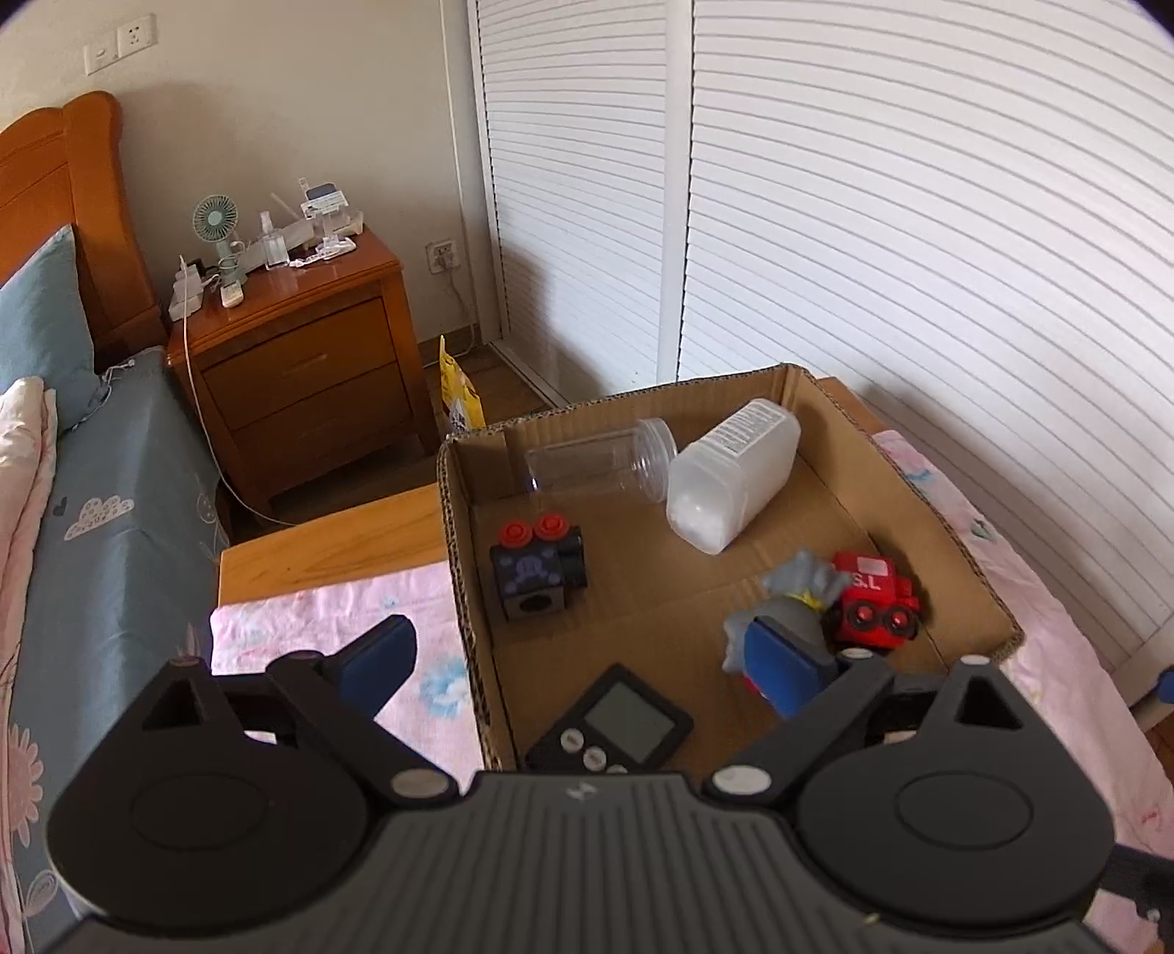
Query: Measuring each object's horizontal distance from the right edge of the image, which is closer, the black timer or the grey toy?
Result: The grey toy.
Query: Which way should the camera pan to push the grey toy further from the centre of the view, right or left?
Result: Left.
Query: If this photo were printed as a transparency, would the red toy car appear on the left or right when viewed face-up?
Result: Right.
